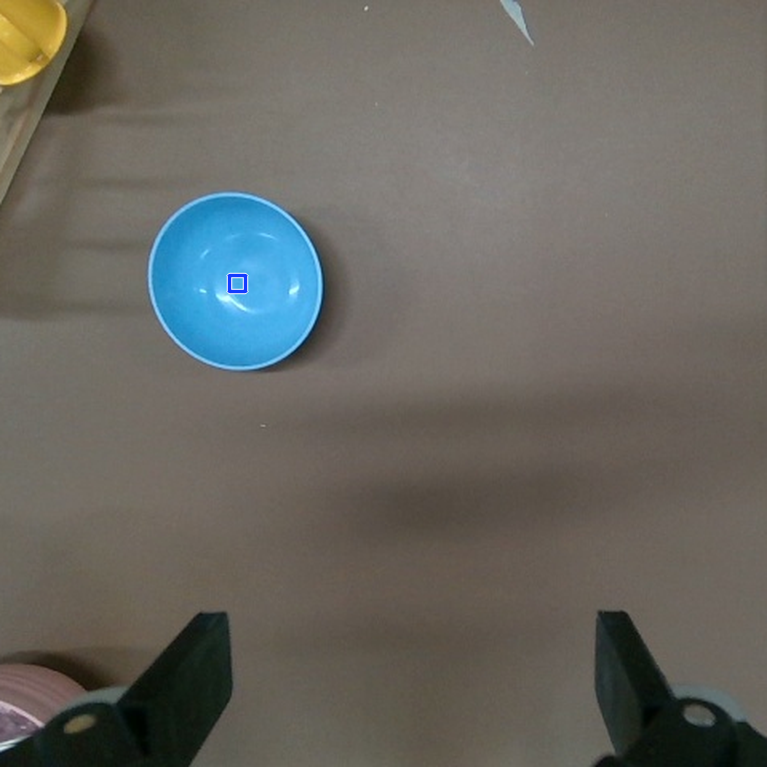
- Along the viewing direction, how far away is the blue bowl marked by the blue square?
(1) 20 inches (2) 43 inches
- 1
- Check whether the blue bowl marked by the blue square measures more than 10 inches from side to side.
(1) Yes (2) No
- 2
